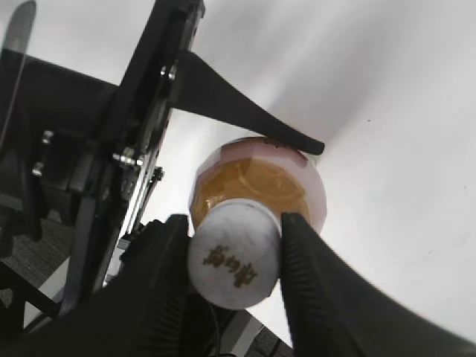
Q1. Distance from the end of the fingers to the white cap, please. [centimetres]
A1. 1.1 cm

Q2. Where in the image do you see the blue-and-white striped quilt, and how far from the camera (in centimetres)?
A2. I can't answer that: there isn't a blue-and-white striped quilt in the photo.

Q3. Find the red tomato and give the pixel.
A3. I'd need a view that shows the red tomato, and this one doesn't.

